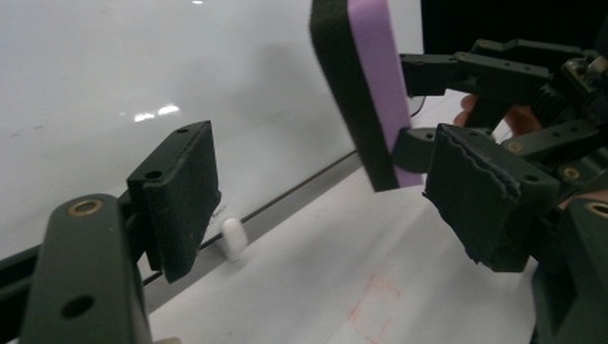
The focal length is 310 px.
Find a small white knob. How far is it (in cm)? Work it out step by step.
Location: (233, 237)
Opposite edges: (223, 240), (247, 238)
Apparent size = √((247 − 223)² + (240 − 238)²) = 24 px
Actual size ≈ 1.5 cm
Depth = focal length × actual size ÷ apparent size = 310 × 1.5 ÷ 24 = 19.4 cm
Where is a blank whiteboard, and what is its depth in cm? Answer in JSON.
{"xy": [145, 59], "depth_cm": 14.5}
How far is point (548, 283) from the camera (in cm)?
6.8
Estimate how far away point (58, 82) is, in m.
0.124
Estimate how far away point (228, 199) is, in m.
0.187
